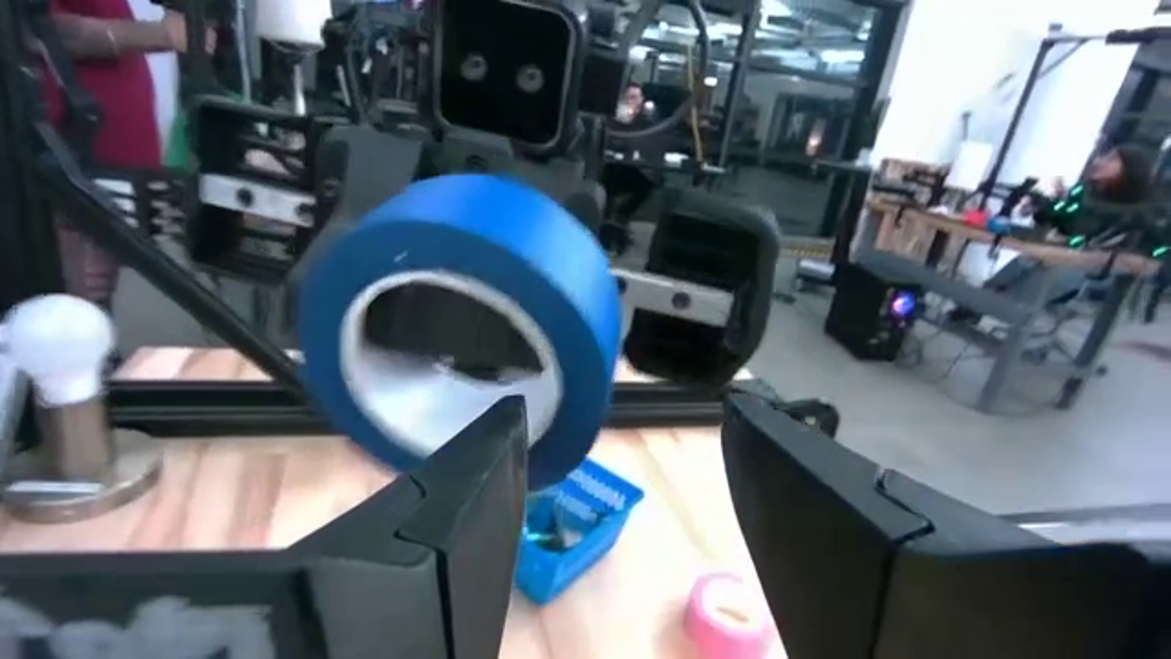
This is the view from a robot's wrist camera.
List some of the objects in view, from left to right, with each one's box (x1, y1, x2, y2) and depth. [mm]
wooden workbench: [0, 348, 754, 659]; 471 mm
metal lamp base: [0, 428, 163, 524]; 420 mm
white light bulb: [5, 295, 115, 406]; 403 mm
blue plastic basket: [516, 459, 644, 604]; 484 mm
pink tape roll: [684, 573, 772, 659]; 404 mm
black computer tower: [823, 264, 922, 361]; 3389 mm
wooden workbench: [865, 198, 1160, 276]; 3757 mm

